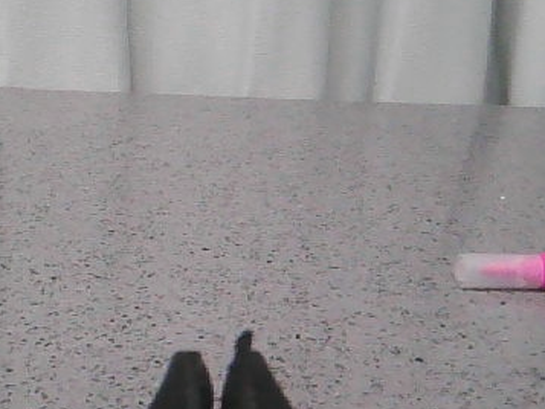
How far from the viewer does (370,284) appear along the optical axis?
13.44 inches

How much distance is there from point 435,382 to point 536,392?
0.035 m

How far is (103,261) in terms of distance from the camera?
33.8cm

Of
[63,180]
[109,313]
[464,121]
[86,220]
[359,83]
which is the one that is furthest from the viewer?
[359,83]

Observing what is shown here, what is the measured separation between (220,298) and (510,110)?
1.291 feet

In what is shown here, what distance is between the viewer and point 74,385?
0.258 meters

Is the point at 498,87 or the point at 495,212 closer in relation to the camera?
the point at 495,212

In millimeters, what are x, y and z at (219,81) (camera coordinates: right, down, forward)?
(-44, -101, 612)

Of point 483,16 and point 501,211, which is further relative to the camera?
point 483,16

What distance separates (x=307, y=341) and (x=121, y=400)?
7.9 centimetres

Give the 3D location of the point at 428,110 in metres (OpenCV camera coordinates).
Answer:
(0.124, -0.075, 0.610)

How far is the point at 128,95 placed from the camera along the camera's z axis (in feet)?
1.934

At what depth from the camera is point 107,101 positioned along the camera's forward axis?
0.568 meters

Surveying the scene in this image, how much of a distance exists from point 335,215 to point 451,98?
0.908 feet

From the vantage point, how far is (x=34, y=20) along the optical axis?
1.848ft

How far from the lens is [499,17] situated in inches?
25.26

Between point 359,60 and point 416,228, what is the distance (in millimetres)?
266

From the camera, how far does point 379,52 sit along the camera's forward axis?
624 millimetres

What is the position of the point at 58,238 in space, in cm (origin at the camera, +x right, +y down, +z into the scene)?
(-10.3, 1.7, 35.7)

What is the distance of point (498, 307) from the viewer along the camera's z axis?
33.3 cm

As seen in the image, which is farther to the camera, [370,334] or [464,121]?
[464,121]

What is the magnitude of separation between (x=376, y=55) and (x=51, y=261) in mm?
377

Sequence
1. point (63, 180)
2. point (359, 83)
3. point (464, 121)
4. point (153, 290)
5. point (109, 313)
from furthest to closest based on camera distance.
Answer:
point (359, 83) > point (464, 121) > point (63, 180) > point (153, 290) > point (109, 313)
